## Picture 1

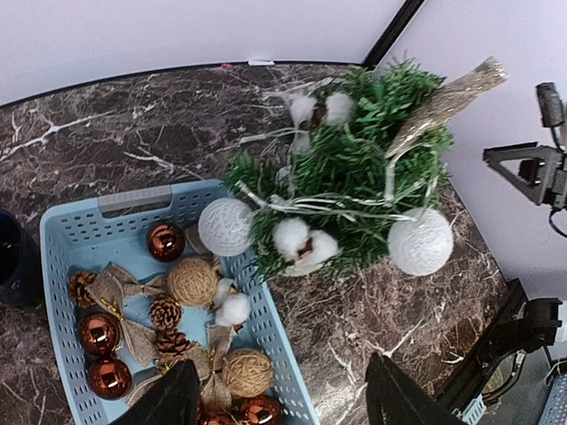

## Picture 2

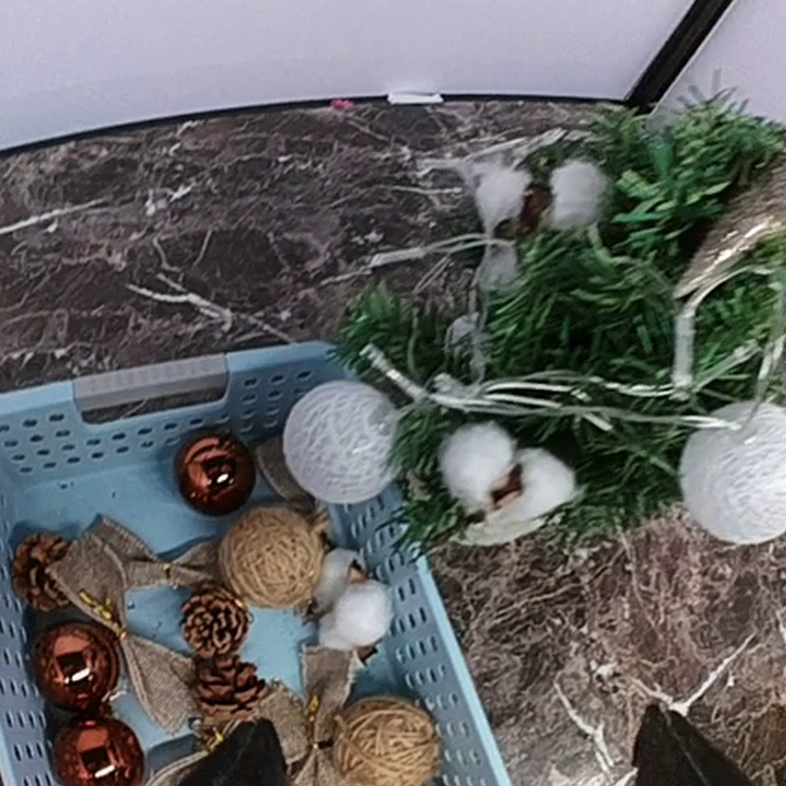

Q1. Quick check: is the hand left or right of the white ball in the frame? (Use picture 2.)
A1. left

